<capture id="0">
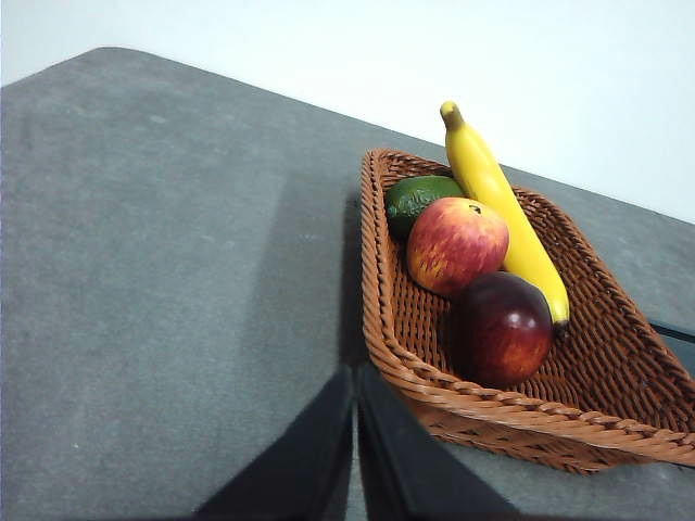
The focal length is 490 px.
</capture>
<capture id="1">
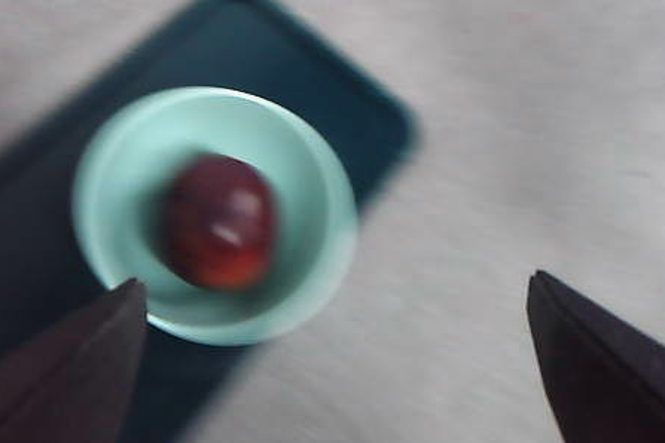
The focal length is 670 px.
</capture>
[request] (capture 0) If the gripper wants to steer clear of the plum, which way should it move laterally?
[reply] Left
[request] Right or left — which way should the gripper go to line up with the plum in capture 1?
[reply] Left
